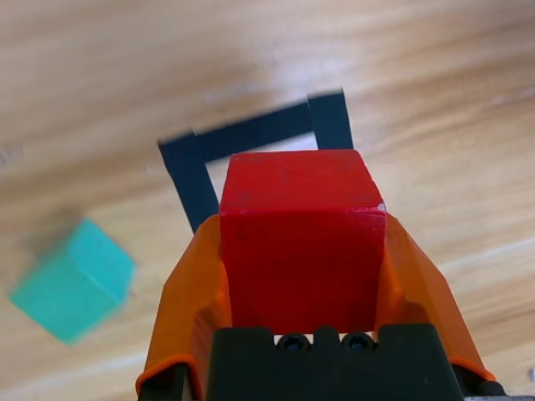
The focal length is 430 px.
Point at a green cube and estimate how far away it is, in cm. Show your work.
Position in the image: (77, 287)
Opposite edges: (40, 323), (118, 246)
Size in the image = sqrt((118 - 40)^2 + (323 - 246)^2) = 110 px
Actual size ≈ 5.5 cm
Distance from the camera = focal length * actual size / size in the image = 430 * 5.5 / 110 = 21.5 cm
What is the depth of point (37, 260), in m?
0.25
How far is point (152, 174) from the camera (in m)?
0.23
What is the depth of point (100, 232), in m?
0.24
